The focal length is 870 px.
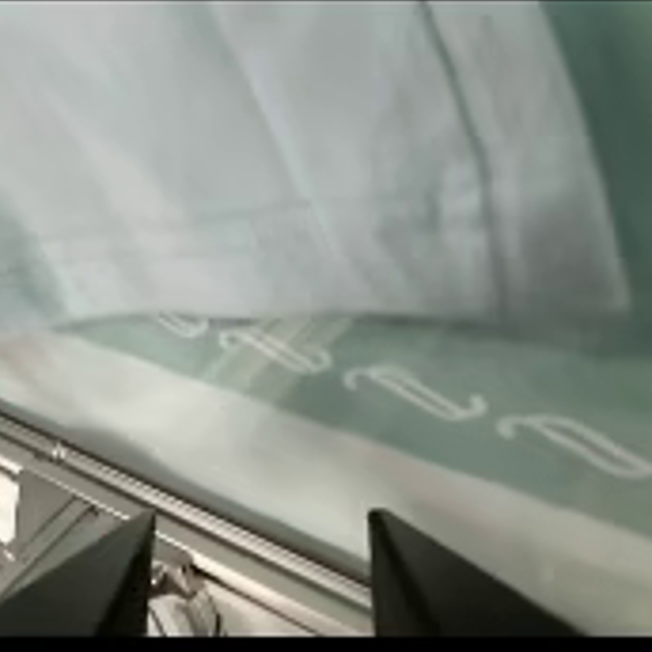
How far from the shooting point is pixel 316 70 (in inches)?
6.20

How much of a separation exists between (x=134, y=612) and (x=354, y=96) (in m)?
0.107

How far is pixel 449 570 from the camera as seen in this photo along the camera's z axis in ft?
0.519

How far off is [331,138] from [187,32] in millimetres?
35

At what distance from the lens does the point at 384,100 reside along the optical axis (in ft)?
0.507

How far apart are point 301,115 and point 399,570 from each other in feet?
0.292

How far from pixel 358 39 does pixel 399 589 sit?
0.330 ft

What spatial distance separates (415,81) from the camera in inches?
5.84

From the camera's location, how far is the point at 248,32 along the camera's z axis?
161mm

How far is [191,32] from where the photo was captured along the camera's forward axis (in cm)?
16.9

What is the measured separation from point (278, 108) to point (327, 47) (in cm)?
2.0

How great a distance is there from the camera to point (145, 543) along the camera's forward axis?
0.563 ft

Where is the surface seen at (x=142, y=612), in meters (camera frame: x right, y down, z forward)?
(-0.038, 0.059, 0.174)

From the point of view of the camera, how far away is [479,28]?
5.36 inches

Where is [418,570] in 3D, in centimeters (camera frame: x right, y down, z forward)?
(1.7, 4.5, 15.9)

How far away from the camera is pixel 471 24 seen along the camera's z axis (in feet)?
0.446

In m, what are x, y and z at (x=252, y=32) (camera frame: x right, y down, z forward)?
(-0.013, -0.053, 0.159)
